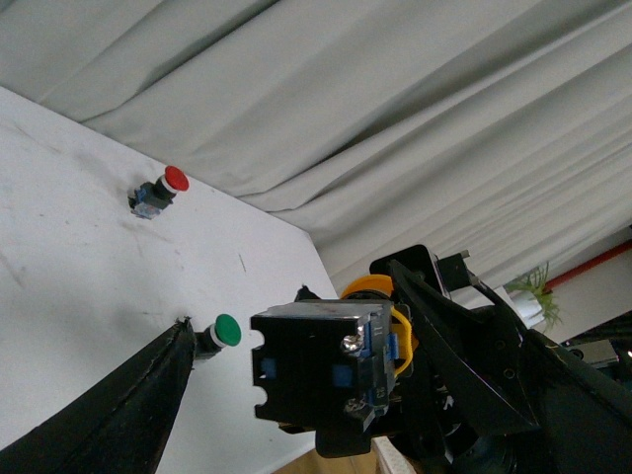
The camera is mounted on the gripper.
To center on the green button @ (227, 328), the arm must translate left.
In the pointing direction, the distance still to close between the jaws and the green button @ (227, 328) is 25 cm.
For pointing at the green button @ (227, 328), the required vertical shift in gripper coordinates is down.
